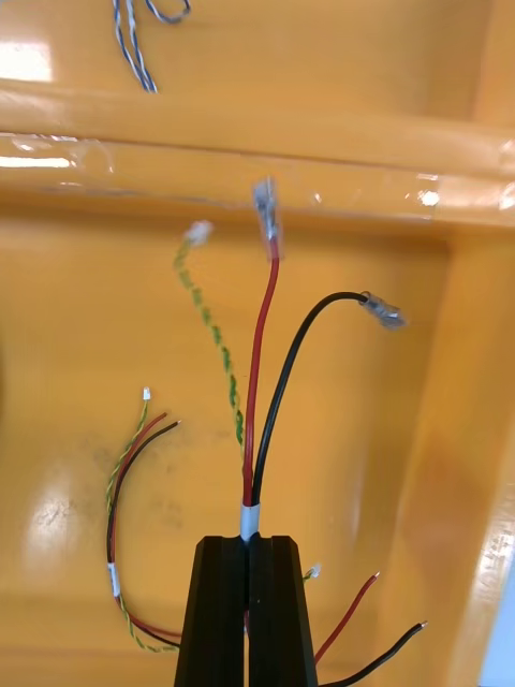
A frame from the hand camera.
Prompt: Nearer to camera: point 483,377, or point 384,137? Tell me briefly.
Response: Looks like point 384,137.

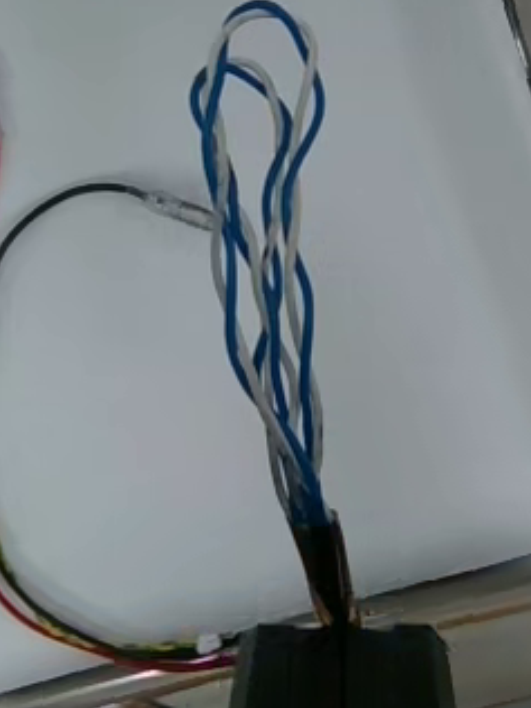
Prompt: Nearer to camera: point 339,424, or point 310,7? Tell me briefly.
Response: Looks like point 310,7.

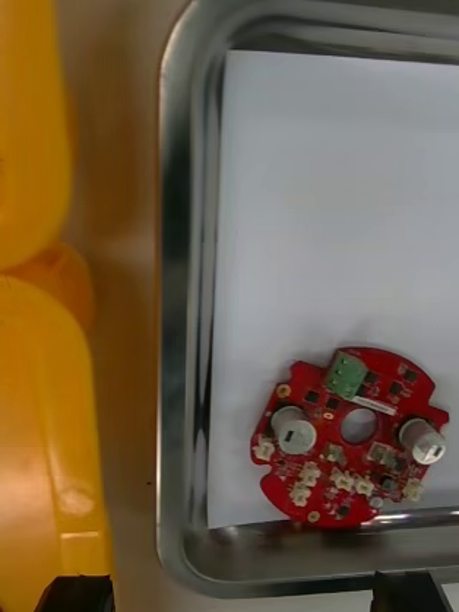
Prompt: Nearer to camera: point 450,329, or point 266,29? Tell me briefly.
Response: Looks like point 266,29.

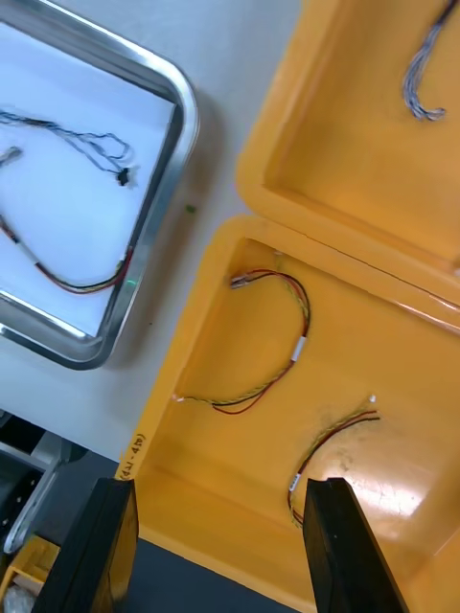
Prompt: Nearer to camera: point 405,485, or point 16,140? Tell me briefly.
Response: Looks like point 16,140.

